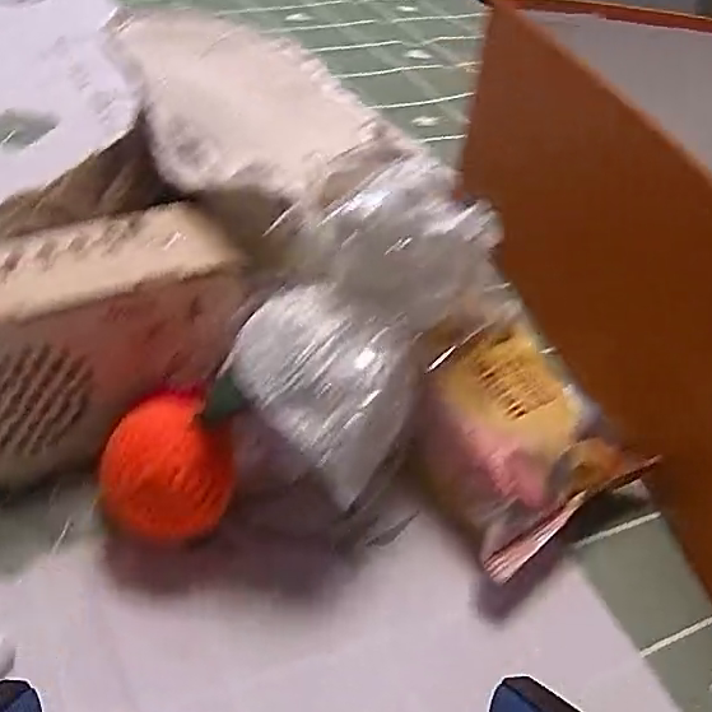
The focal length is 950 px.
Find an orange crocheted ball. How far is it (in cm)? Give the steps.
Pixel: (166, 470)
Opposite edges: (166, 392), (166, 545)
Span in pixels = 545 - 392 = 153 px
Real span ≈ 4.6 cm
Depth = focal length * real span / span in pixels = 950 * 4.6 / 153 = 28.6 cm
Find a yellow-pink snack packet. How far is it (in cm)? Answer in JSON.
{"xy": [529, 436], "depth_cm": 30.4}
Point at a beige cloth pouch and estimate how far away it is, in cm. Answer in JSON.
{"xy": [249, 105], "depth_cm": 35.7}
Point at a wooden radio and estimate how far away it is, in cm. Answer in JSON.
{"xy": [57, 356], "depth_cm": 28.7}
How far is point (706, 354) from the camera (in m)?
0.294
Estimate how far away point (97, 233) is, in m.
0.299
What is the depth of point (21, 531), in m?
0.305
